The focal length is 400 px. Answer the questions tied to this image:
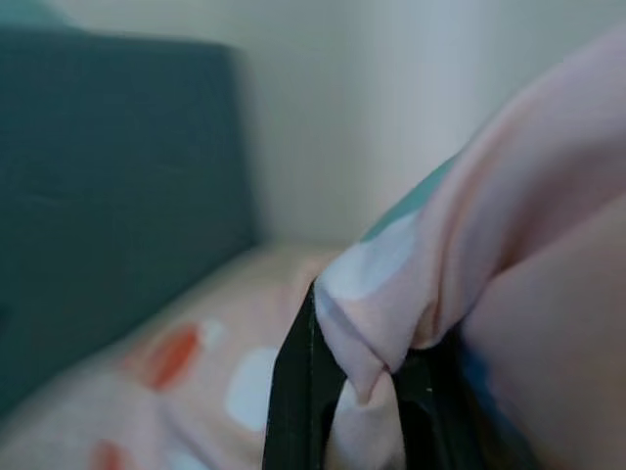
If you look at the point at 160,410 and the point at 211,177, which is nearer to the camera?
the point at 160,410

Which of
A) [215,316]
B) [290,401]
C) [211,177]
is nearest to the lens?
[290,401]

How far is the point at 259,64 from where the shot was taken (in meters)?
0.813

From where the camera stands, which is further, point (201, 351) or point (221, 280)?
point (221, 280)

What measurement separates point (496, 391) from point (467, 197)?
33mm

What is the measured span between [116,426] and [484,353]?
1.711 ft

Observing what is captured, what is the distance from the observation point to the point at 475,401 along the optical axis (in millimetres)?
66

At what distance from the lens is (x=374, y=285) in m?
0.068

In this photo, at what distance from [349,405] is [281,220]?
818 millimetres

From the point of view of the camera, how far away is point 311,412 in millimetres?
62

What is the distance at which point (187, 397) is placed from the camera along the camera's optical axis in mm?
502

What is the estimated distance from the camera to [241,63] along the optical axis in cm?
82.4

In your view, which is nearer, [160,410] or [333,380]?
[333,380]

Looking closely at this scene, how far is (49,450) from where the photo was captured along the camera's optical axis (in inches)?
17.66

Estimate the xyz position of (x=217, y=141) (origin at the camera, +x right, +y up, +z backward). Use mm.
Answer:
(-214, 205, -899)

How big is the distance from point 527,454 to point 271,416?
1.66 inches

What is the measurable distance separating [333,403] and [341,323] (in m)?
0.013

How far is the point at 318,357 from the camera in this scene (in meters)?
0.068

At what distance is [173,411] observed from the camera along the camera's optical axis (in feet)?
1.573

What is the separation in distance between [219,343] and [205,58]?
0.613m

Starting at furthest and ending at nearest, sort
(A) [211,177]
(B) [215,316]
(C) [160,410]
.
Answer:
(A) [211,177] → (B) [215,316] → (C) [160,410]

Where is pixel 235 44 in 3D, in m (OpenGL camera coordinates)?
(-0.159, 0.388, -0.819)

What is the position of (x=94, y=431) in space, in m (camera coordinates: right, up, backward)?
(-0.256, -0.234, -0.466)
